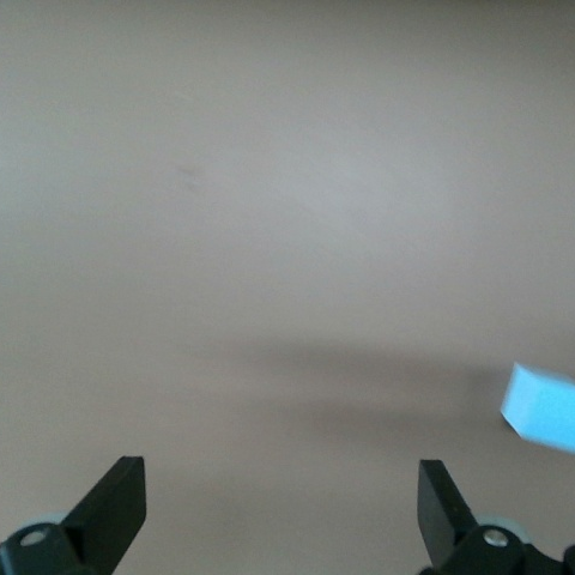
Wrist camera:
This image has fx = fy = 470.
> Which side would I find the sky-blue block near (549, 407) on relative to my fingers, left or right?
Right
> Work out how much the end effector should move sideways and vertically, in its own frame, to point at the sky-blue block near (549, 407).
Right 24.3 centimeters, then down 7.7 centimeters
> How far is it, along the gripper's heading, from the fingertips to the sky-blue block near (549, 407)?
About 28.6 centimeters
